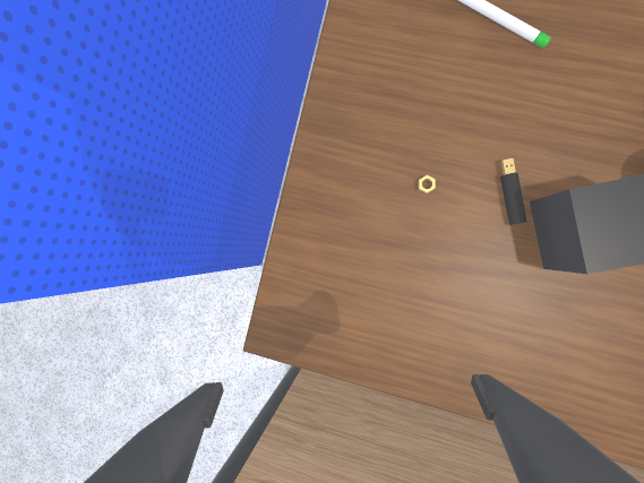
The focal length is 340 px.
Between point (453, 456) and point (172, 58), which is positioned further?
point (453, 456)

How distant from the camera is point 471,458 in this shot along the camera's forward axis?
63.1 centimetres

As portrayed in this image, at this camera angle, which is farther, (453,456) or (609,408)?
(453,456)

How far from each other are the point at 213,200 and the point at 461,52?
0.486 metres

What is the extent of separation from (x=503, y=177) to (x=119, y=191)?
41.4 cm

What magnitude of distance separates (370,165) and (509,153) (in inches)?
4.51

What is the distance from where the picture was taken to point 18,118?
29.2cm

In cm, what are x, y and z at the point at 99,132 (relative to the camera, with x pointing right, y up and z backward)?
(-23.4, 11.4, -36.9)

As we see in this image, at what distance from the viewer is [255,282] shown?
3.361 feet

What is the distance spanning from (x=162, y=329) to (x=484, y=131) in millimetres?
1071

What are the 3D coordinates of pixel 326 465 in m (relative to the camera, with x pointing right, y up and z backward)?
(0.007, -0.350, -0.520)

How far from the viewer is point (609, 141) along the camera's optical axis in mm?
265

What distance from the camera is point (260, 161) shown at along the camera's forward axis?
81.9cm

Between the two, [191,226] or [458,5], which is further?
[191,226]

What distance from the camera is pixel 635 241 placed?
0.210 metres

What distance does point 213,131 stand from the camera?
1.918ft

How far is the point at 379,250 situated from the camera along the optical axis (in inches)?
11.40
